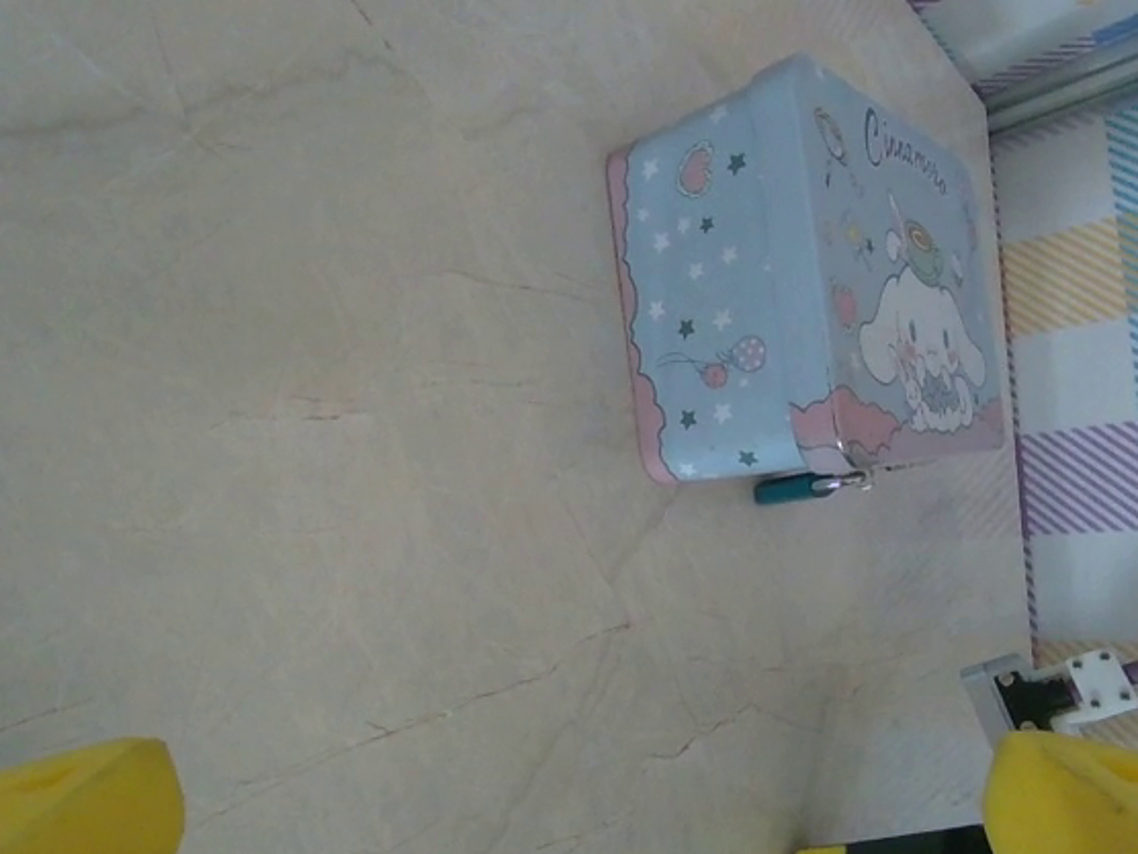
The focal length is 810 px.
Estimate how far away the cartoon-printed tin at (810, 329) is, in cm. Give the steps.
Real size ≈ 12.5 cm
Edges: (777, 67), (829, 473)
Size in the image = √((829 − 777)² + (473 − 67)²) = 409 px
Distance = focal length × real size / size in the image = 810 × 12.5 / 409 = 24.8 cm
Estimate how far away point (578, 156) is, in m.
0.278
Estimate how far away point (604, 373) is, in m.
0.276
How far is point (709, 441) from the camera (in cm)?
26.5
